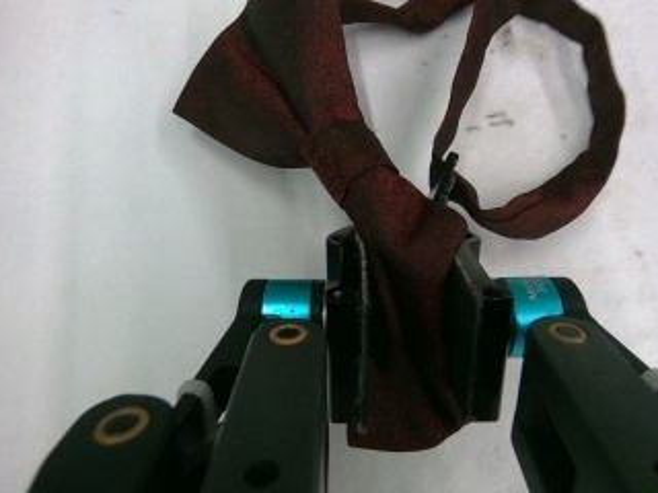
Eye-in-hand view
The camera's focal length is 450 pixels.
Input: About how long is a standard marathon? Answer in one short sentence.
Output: A standard marathon is about 42.2 kilometres long.
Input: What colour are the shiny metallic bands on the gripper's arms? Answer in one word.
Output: Turquoise
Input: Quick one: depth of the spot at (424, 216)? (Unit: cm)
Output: Along the camera's viewing axis, the spot at (424, 216) is 9.5 centimeters out.
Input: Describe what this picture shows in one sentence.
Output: A black robotic gripper with two jaws holds a dark red bow tie with a looped neck strap above a whitish surface.
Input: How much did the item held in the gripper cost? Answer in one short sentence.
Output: I can't tell its price from the photo.
